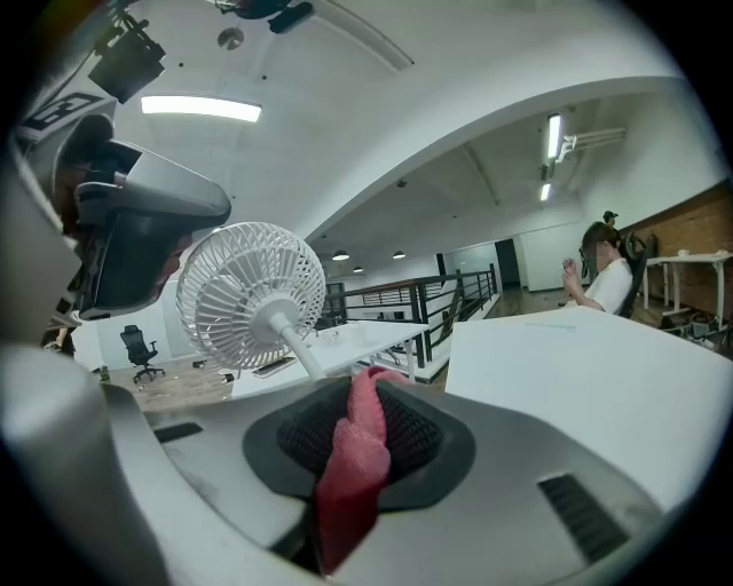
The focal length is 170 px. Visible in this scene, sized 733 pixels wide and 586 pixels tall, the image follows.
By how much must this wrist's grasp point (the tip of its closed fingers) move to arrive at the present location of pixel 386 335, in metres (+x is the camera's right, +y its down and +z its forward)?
(0.093, 0.138, 0.607)

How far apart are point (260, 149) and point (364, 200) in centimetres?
211.8

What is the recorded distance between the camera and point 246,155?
2.13 m

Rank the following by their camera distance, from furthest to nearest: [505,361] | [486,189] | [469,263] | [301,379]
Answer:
[469,263] → [486,189] → [301,379] → [505,361]

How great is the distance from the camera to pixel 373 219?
5.09 metres

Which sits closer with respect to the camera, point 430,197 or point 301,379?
point 301,379

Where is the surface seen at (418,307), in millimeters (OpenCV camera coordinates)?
(497, 156, 1590)

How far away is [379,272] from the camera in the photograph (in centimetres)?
718.4

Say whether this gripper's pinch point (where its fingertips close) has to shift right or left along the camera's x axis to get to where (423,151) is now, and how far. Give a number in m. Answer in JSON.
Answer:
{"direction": "right", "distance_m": 0.512}

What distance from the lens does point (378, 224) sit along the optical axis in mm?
5560

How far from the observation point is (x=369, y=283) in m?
7.40

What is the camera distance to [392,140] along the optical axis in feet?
4.62

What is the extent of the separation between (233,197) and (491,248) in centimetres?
716.1

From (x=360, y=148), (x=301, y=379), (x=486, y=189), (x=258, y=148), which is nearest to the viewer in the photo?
(x=301, y=379)

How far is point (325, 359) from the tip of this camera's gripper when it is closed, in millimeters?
476

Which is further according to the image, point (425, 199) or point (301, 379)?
point (425, 199)

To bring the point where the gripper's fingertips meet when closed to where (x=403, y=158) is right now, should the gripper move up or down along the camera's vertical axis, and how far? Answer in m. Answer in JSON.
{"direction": "up", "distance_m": 1.296}

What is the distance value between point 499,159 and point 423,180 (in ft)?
5.84

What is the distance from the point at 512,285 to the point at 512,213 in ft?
7.41

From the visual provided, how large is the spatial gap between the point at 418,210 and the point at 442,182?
132.6 centimetres

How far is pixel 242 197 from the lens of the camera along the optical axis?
3180 mm

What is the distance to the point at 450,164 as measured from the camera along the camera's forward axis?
9.472ft

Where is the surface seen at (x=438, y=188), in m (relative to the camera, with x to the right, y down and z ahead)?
(1.788, -2.557, 3.738)

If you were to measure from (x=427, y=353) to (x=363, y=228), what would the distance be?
4929 millimetres

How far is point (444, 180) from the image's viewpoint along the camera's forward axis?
342.7cm

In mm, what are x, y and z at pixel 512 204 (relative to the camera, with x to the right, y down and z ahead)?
(4516, -2678, 4035)

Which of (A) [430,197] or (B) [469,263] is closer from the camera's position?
(A) [430,197]
